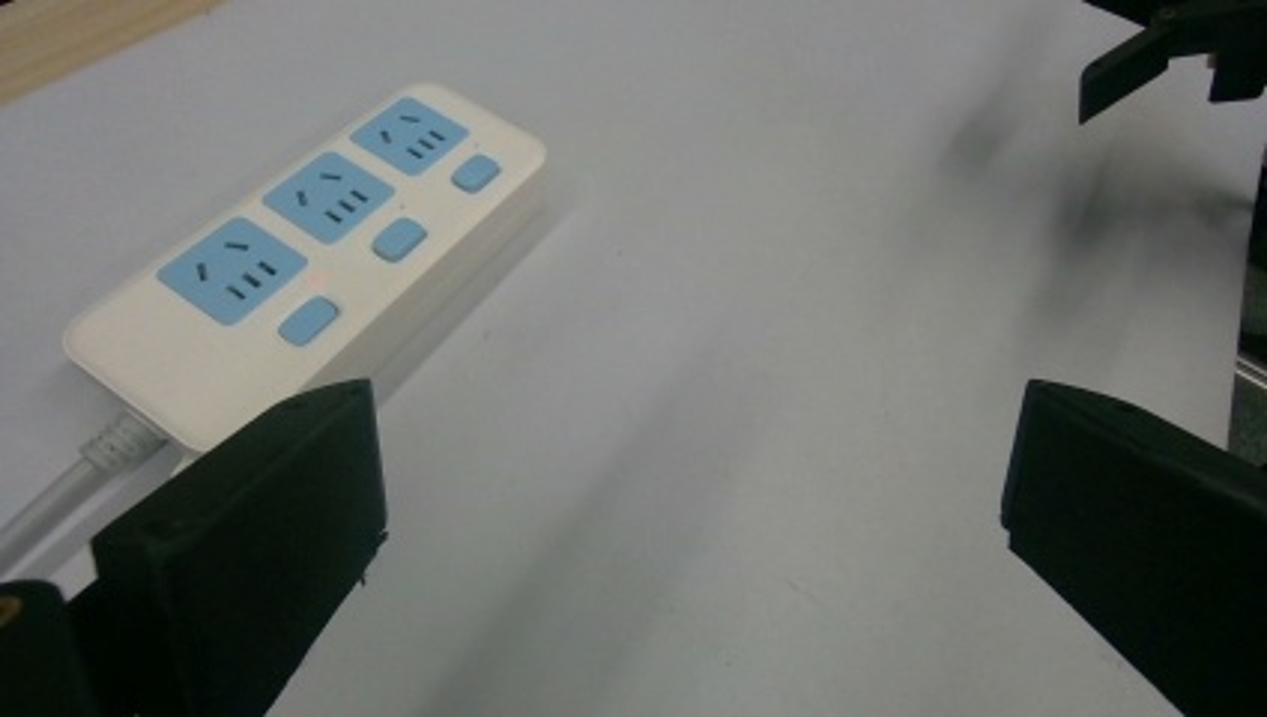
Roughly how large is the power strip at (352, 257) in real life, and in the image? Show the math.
True size ≈ 16.5 cm
Endpoints: (135, 410), (527, 135)
Apparent size = √((527 − 135)² + (410 − 135)²) = 479 px
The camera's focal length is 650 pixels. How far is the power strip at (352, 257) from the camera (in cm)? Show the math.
Depth = focal length × true size ÷ apparent size = 650 × 16.5 ÷ 479 = 22.4 cm
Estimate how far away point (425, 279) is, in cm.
22.7
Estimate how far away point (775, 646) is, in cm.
20.8
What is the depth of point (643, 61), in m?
0.345
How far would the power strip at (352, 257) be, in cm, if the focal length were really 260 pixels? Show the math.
Depth = focal length × true size ÷ apparent size = 260 × 16.5 ÷ 479 = 9.0 cm
